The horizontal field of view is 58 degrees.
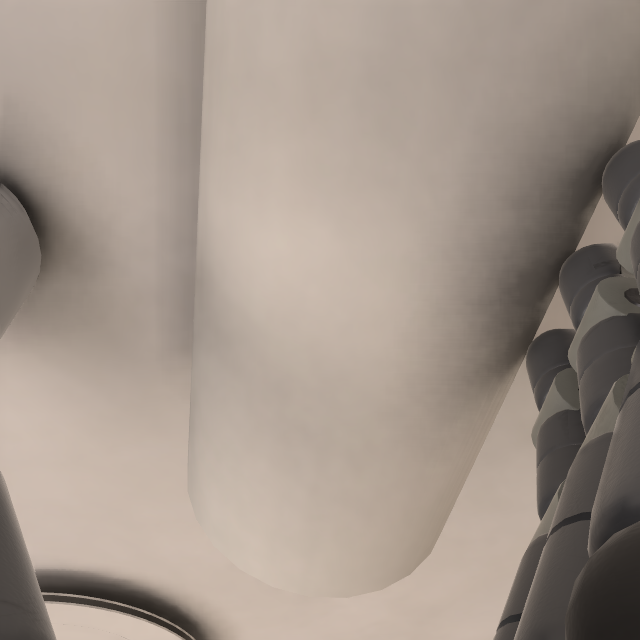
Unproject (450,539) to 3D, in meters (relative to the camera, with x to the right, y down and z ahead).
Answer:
(0.101, 0.170, 0.447)

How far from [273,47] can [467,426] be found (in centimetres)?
13.1

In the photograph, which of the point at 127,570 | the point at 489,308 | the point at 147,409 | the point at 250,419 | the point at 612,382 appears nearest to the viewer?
the point at 612,382

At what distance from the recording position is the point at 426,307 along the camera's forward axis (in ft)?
0.505

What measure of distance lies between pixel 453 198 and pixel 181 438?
27.7cm

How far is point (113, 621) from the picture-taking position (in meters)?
0.454

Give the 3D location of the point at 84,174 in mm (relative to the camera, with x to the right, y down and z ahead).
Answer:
(-106, -65, 260)

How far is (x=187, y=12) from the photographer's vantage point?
22.4cm

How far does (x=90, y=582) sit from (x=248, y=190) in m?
0.417

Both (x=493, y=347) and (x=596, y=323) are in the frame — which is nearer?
(x=596, y=323)

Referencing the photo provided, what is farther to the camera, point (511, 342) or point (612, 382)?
point (511, 342)

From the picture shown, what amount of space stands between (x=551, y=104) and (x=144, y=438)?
310 millimetres

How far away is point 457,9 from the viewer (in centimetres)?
11.3

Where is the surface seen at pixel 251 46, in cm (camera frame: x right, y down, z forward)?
(-1.6, -6.4, 13.6)

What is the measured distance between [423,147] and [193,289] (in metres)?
0.193

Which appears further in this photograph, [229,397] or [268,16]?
[229,397]

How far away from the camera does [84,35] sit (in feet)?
0.744

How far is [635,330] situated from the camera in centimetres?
12.6

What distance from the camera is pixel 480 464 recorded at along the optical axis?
0.396 m

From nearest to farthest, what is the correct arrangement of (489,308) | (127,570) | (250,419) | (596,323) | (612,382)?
(612,382) < (596,323) < (489,308) < (250,419) < (127,570)

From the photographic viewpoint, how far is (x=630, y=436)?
6.5 cm

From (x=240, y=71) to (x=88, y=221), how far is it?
0.160 metres

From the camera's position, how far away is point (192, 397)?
0.764ft
